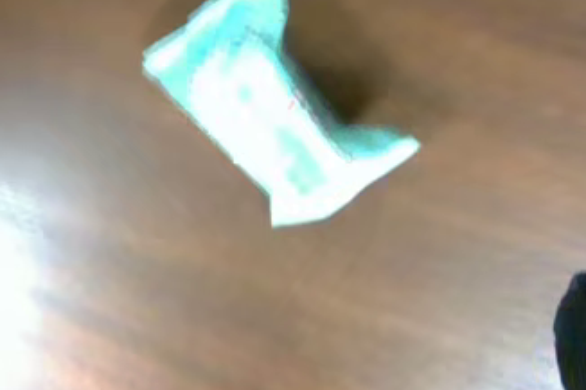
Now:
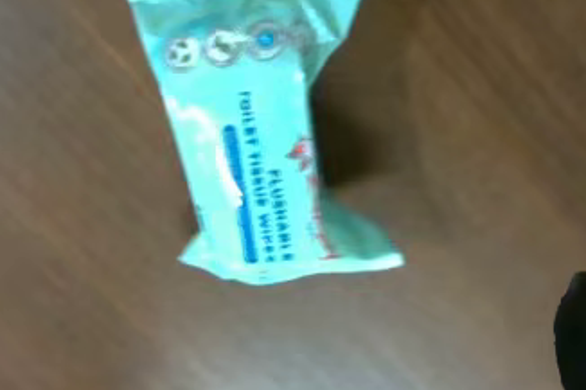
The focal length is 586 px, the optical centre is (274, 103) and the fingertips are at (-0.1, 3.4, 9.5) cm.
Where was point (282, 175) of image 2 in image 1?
[292, 127]
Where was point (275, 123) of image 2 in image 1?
[269, 95]
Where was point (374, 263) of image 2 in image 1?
[390, 151]
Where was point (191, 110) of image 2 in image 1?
[218, 120]
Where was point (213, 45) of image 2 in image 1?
[208, 69]
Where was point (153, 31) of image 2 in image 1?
[173, 83]
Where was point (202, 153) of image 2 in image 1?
[239, 144]
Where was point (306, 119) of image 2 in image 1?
[285, 82]
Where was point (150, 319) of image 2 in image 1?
[279, 280]
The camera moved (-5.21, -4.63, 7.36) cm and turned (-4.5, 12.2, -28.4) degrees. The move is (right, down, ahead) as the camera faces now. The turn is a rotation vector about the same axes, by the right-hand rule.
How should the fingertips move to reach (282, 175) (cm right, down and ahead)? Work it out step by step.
Same point in image 1: (292, 127)
Lens distortion: small
Without the rotation = (292, 127) rotated by (4.5, -12.2, 28.4) degrees = (169, 58)
Disparity in y = 58 − 175 = -117 px
Pixels from centre = 58 − 103 = -45 px
Depth = (focal length × move down − pixels from centre × move ahead) ÷ disparity = (586 × (-4.63) − (-45) × 7.36) ÷ (-117) = (-2713.18 − (-331.2)) ÷ (-117) = -2381.98 ÷ (-117) = 20.4 cm
Right of the camera = (x − centre x) × depth ÷ focal length = (282 − 274) × 20.4 ÷ 586 = 0.3 cm
Down from the camera = (y − centre y) × depth ÷ focal length = (175 − 103) × 20.4 ÷ 586 = 2.5 cm
From the fingertips = (right, down, depth) − fingertips = (0.3, 2.5, 20.4) − (-0.1, 3.4, 9.5) = (0.4, -0.9, 10.9) cm
Between the fingers? no
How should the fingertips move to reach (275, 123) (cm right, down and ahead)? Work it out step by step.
Same point in image 1: (269, 95)
Lens distortion: small
Without the rotation = (269, 95) rotated by (4.5, -12.2, 28.4) degrees = (163, 17)
Disparity in x = 163 − 275 = -112 px
Pixels from centre = 163 − 274 = -111 px
Depth = (focal length × move right − pixels from centre × move ahead) ÷ disparity = (586 × (-5.21) − (-111) × 7.36) ÷ (-112) = (-3053.06 − (-816.96)) ÷ (-112) = -2236.1 ÷ (-112) = 20.0 cm
Right of the camera = (x − centre x) × depth ÷ focal length = (275 − 274) × 20.0 ÷ 586 = 0.0 cm
Down from the camera = (y − centre y) × depth ÷ focal length = (123 − 103) × 20.0 ÷ 586 = 0.7 cm
From the fingertips = (right, down, depth) − fingertips = (0.0, 0.7, 20.0) − (-0.1, 3.4, 9.5) = (0.1, -2.7, 10.5) cm
Between the fingers? no
